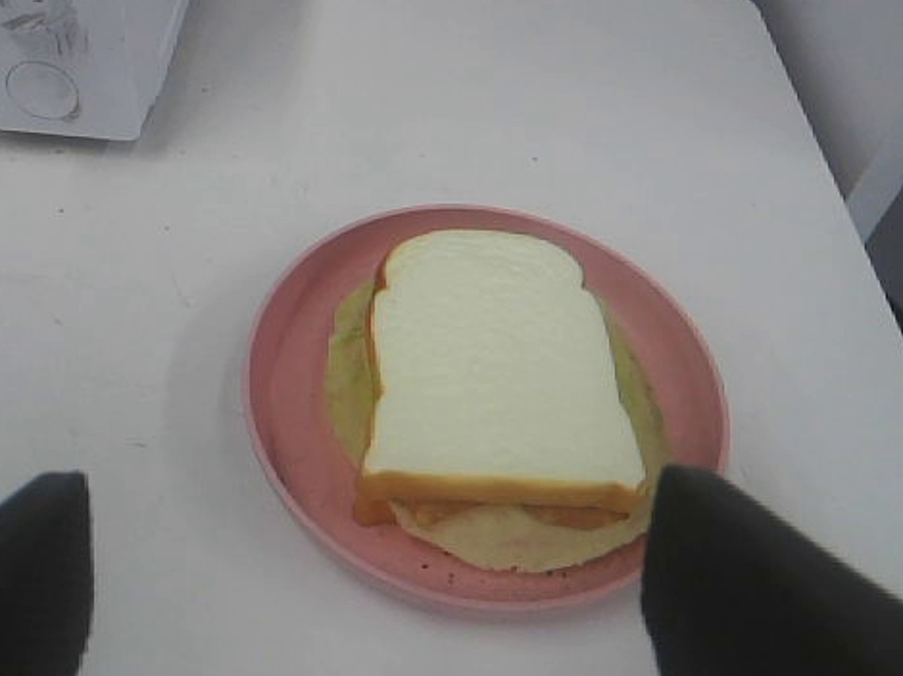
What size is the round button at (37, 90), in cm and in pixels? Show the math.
Actual size: about 3.6 cm
Edges: (6, 90), (75, 90)
Size in the image = 75 - 6 = 69 px
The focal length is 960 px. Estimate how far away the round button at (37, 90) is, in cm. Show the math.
Distance = focal length * actual size / size in the image = 960 * 3.6 / 69 = 50.1 cm
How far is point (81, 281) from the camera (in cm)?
47.4
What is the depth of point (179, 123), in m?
0.559
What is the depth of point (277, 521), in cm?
39.6
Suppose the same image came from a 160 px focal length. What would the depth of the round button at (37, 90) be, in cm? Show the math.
Distance = focal length * actual size / size in the image = 160 * 3.6 / 69 = 8.3 cm
